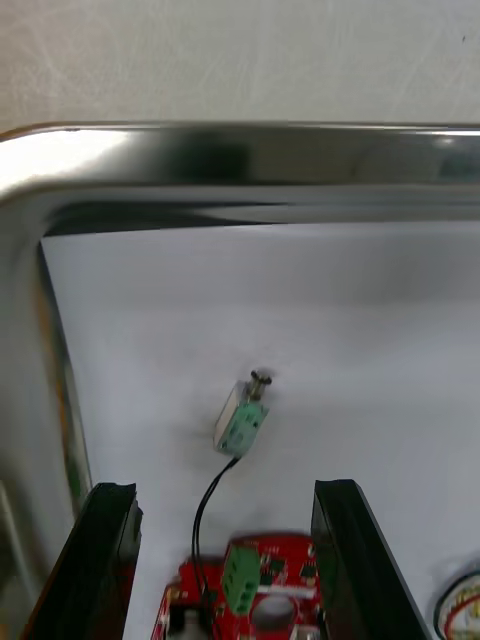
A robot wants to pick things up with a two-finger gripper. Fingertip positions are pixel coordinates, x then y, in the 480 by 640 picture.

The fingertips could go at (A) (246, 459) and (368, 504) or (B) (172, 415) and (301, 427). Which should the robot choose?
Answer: B

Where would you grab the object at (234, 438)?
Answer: [[194, 395], [286, 428]]

